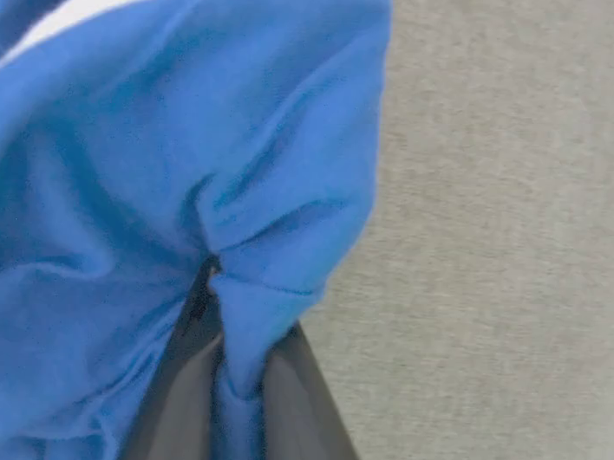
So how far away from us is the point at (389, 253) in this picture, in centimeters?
Roughly 15.7 cm.
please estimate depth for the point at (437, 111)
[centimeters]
Roughly 16.4 cm.
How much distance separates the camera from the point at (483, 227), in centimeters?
Roughly 17.1 cm.
